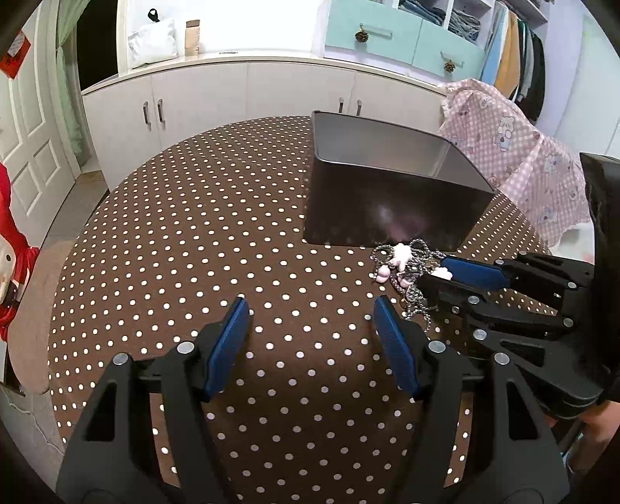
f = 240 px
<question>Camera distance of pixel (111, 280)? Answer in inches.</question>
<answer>It's 4.8 in away.</answer>
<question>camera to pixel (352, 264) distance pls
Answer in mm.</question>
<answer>Close to 163 mm.</answer>
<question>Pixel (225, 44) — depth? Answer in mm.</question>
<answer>It's about 829 mm away.</answer>
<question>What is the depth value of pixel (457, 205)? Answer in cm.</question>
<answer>14.5 cm.</answer>
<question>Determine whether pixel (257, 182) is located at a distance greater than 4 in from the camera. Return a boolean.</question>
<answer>true</answer>
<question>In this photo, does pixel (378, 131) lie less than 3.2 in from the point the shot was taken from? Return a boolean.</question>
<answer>false</answer>
